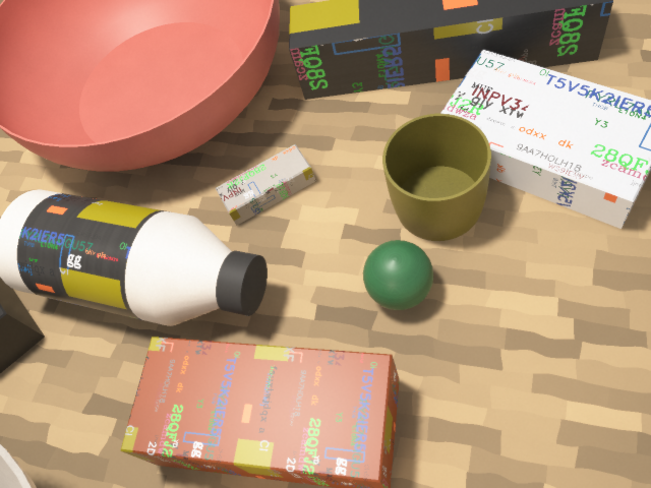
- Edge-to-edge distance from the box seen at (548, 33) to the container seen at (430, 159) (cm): 6.0 centimeters
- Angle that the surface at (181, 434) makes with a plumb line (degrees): 90 deg
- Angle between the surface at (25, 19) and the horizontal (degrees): 77 deg
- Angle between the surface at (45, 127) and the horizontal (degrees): 43 deg
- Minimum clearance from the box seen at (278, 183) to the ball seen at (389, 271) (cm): 6.7 centimeters
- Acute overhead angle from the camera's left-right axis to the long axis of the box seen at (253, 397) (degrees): 8 deg
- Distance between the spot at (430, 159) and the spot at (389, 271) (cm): 8.4 centimeters
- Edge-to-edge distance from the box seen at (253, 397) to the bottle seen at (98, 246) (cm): 1.1 centimeters
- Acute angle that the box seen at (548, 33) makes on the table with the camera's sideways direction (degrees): 0 deg
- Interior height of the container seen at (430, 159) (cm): 4.0 centimeters
